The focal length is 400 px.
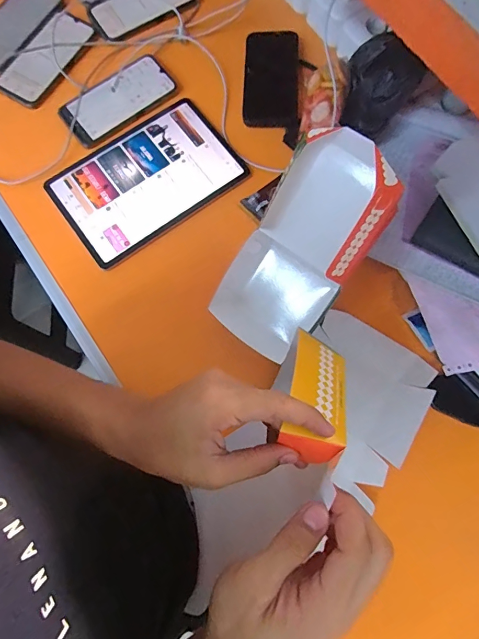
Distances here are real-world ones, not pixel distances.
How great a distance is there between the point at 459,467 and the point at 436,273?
0.803 feet

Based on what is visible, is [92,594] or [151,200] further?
[151,200]

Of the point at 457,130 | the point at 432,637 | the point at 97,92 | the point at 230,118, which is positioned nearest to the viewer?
the point at 432,637

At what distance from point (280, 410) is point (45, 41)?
0.681 meters

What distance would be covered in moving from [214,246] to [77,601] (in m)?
0.441

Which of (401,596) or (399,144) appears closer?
(401,596)

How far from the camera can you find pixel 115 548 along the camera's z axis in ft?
0.958

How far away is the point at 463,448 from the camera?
0.501 metres

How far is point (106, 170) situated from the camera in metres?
0.579

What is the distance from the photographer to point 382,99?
0.488 metres

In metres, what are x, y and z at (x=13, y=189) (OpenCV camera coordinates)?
(-0.320, -0.185, 0.569)

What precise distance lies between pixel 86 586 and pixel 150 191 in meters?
0.477

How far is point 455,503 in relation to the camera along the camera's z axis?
0.497 metres

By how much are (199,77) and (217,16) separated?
101 millimetres

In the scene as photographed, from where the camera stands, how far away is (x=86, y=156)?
580 millimetres

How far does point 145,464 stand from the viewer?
27.1 cm

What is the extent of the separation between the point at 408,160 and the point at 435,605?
547mm

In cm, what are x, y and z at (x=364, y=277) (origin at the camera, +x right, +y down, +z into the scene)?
(16.8, -5.6, 53.9)

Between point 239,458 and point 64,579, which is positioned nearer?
point 64,579

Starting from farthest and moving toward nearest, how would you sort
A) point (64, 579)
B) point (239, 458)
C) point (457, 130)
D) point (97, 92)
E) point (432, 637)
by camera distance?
point (97, 92)
point (457, 130)
point (432, 637)
point (239, 458)
point (64, 579)

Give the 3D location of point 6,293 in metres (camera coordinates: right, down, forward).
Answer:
(-0.558, -0.062, 0.962)

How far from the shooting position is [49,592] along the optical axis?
0.688 ft

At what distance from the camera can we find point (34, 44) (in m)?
0.614
